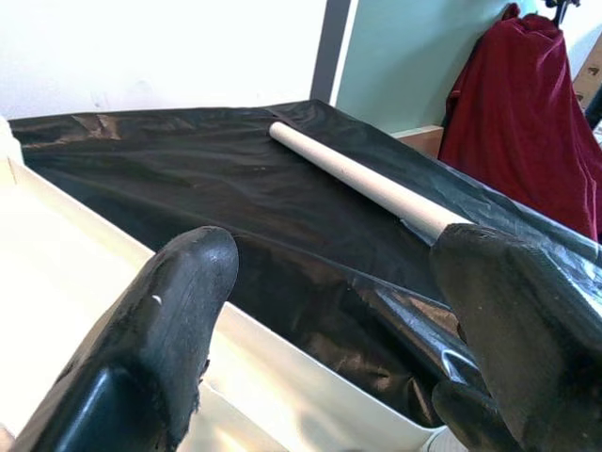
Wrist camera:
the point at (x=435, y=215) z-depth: 15.9 in
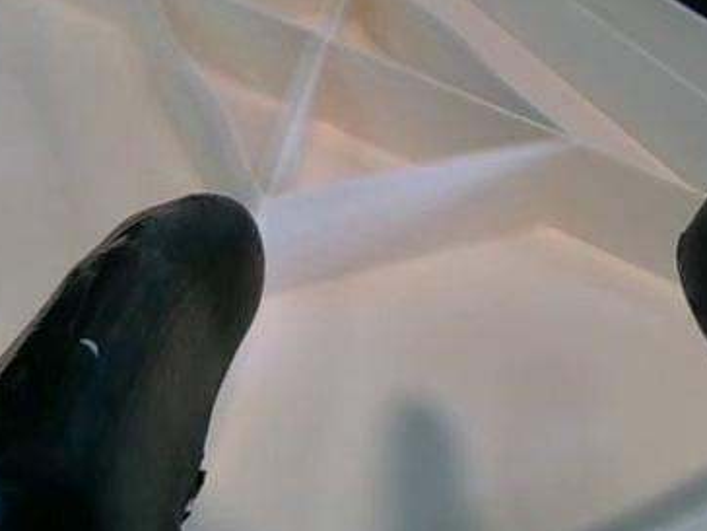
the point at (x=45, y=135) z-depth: 8.6 in
